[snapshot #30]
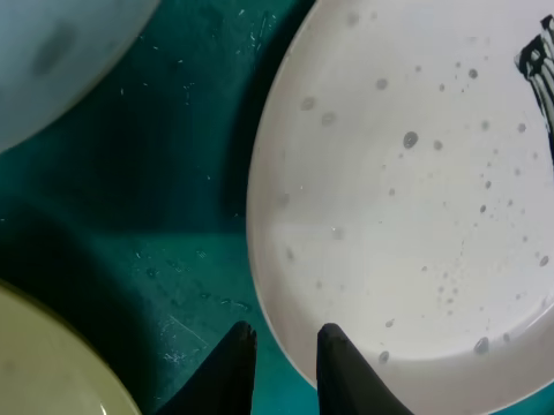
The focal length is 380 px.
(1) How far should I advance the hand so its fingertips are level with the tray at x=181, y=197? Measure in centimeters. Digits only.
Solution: 3
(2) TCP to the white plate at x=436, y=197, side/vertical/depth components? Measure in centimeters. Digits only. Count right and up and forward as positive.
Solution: (6, 1, 6)
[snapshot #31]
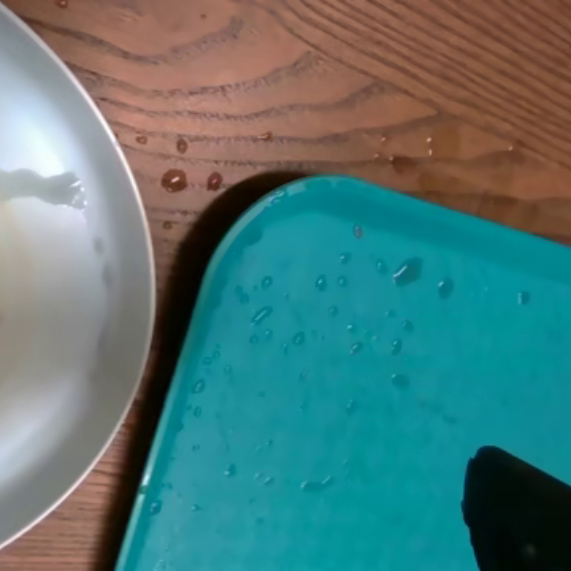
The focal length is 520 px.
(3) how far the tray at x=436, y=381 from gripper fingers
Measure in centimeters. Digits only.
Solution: 19
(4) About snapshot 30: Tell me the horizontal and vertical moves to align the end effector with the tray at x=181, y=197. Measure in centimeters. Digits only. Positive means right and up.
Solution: (-3, 2)
